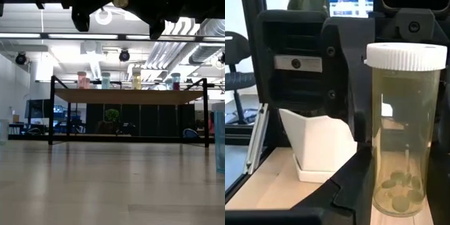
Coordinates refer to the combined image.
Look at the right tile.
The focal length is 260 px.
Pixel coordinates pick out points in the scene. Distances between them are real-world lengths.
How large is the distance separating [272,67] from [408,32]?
8.4 cm

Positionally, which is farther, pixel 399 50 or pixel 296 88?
pixel 296 88

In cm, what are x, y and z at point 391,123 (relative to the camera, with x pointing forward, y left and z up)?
(8.5, -1.8, -0.4)

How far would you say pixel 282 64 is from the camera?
16.2 centimetres

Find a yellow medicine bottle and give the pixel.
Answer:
[405,128]

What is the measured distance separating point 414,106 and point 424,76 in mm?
11

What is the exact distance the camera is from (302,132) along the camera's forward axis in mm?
438

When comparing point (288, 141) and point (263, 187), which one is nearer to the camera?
point (263, 187)

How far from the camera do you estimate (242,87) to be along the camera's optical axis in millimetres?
2315

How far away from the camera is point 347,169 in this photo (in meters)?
0.08

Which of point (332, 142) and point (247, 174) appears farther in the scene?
point (247, 174)

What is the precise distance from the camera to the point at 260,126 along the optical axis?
1.884 feet

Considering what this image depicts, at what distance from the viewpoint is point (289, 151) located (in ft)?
1.98

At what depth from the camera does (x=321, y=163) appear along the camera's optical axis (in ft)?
1.54

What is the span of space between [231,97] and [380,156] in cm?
335.9

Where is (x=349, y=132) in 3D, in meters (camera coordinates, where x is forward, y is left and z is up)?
(0.455, -0.022, -0.036)

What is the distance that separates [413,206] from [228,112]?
304.6 cm

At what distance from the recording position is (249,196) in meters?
0.47
